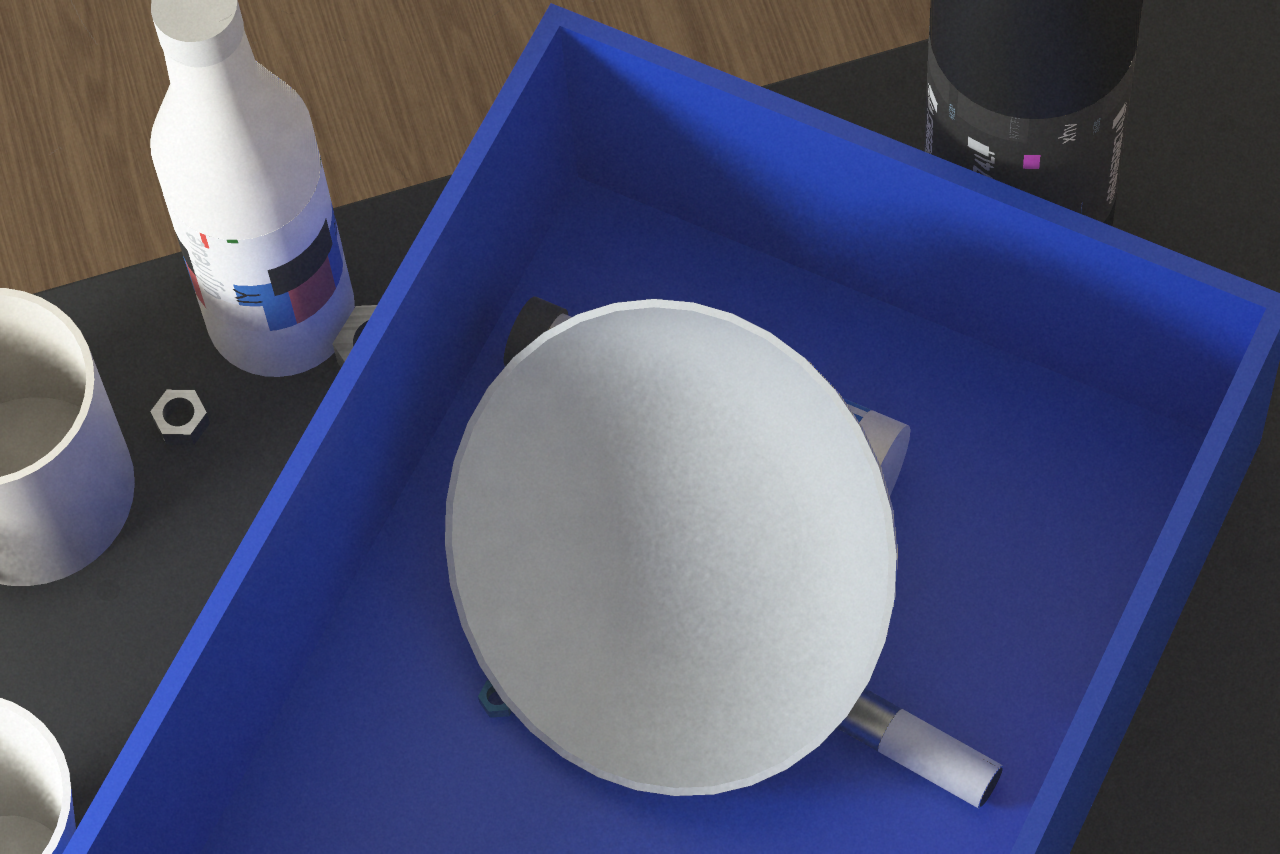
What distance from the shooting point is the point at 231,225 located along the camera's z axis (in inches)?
56.16

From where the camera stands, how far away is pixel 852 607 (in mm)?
1427

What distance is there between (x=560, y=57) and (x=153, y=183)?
1.096m

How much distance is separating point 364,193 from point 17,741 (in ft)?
3.786

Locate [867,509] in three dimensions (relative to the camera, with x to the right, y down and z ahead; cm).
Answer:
(8.3, 3.0, 141.6)

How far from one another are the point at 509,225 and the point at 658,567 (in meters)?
0.147

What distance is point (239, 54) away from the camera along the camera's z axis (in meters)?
1.362

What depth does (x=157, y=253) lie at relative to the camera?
99.06 inches

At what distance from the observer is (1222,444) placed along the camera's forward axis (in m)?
1.377

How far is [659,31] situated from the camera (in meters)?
2.571

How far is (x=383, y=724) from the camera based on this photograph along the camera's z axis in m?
1.472

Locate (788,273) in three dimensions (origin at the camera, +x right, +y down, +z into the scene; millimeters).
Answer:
(59, -61, 1546)

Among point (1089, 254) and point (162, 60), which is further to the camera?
point (162, 60)

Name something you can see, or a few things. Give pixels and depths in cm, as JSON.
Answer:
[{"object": "bottle", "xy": [247, 195], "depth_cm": 141.2}, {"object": "nut", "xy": [174, 404], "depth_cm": 153.1}]

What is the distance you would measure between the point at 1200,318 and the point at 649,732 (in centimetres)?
25.6

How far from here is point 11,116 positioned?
2.565 metres

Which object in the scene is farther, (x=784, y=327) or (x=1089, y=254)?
(x=784, y=327)

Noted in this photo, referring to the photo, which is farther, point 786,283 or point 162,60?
point 162,60
